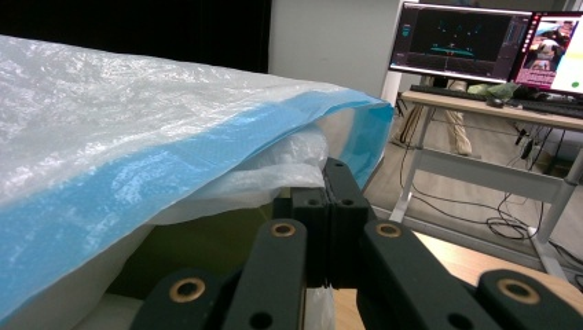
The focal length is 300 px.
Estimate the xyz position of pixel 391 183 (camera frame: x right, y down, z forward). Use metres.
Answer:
(0.731, 0.140, 2.178)

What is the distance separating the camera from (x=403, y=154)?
2807mm

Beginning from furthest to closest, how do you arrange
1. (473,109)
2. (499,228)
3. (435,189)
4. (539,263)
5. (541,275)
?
(435,189) → (499,228) → (539,263) → (473,109) → (541,275)

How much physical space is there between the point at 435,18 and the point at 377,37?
11.81 inches

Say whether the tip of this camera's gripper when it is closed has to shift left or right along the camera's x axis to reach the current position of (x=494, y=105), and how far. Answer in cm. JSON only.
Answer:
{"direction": "right", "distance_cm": 89.1}

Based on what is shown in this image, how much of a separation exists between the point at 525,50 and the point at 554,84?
0.699 ft

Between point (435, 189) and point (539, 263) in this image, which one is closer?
point (539, 263)

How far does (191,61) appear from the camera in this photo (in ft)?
4.742

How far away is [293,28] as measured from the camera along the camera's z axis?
1.735m

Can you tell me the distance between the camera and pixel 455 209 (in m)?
1.936

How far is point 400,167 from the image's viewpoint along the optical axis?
2506 mm

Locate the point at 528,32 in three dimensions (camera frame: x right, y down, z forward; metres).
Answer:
(1.147, -0.638, 1.432)

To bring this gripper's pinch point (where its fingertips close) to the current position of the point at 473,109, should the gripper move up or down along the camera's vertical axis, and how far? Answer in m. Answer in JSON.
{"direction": "up", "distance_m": 0.245}

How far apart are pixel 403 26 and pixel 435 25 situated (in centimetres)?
15.5

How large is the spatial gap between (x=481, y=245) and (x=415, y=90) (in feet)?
2.970

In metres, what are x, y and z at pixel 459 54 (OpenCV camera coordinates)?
(0.878, -0.572, 1.543)

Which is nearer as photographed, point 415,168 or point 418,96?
point 418,96

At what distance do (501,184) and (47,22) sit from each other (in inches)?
84.96

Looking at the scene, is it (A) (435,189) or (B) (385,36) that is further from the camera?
(A) (435,189)

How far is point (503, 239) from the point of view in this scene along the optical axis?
5.467 feet

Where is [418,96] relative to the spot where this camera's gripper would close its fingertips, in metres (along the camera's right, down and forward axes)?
(0.585, -0.320, 1.273)

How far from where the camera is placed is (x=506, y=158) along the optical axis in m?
3.023

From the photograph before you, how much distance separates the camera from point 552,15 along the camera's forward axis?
1.384 m

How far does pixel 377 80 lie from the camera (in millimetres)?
1662

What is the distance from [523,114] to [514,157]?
233.7 cm

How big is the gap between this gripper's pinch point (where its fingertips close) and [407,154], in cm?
291.9

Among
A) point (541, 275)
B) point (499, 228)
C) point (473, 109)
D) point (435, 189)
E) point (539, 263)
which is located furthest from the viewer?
point (435, 189)
